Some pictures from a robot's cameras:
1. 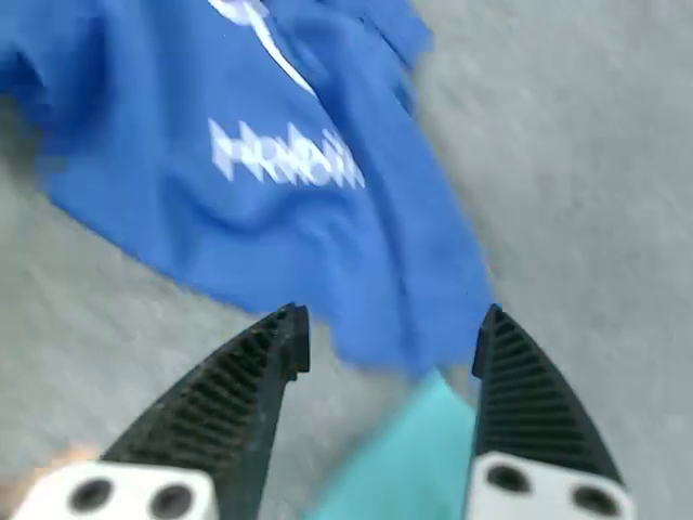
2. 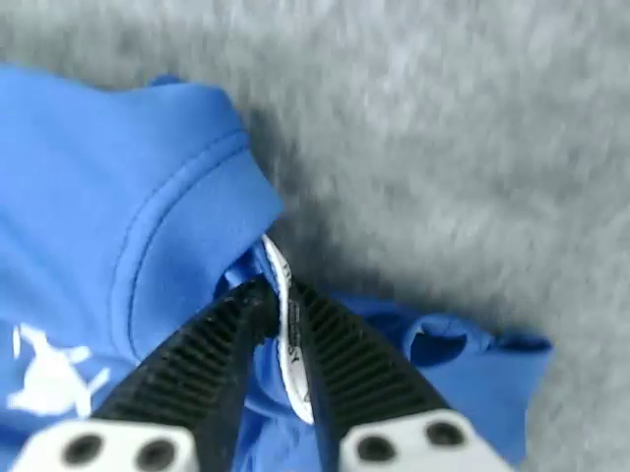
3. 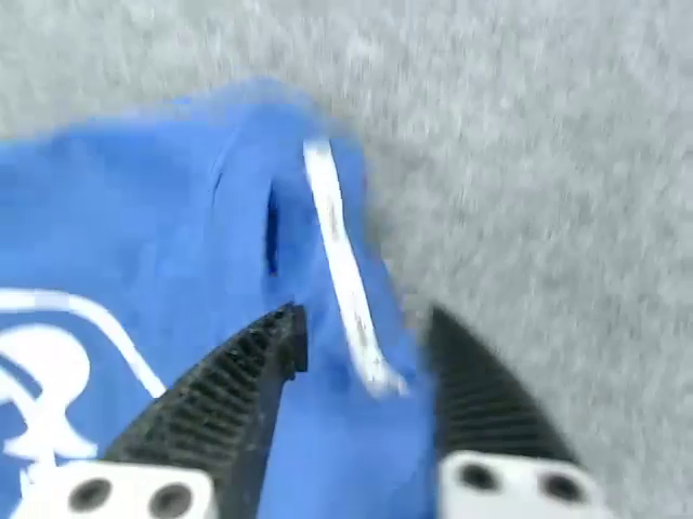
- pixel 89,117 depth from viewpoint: 0.21 m.
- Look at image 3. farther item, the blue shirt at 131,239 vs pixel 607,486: Pixel 607,486.
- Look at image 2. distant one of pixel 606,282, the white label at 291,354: Pixel 606,282.
